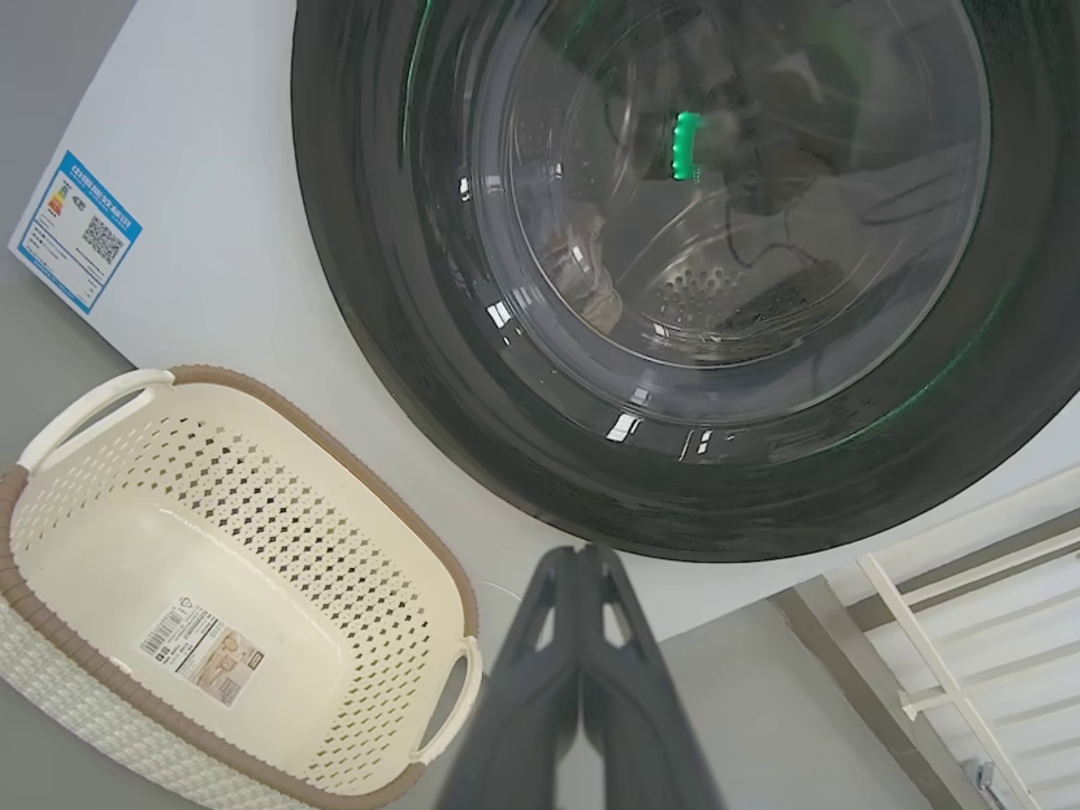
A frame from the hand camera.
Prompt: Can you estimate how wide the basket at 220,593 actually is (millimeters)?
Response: approx. 281 mm

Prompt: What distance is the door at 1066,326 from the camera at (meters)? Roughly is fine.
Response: approx. 0.33 m

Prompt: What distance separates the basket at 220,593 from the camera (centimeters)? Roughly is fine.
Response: approx. 47 cm

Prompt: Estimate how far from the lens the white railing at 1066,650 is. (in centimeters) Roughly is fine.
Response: approx. 150 cm

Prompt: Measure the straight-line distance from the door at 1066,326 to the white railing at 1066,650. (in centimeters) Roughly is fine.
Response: approx. 157 cm

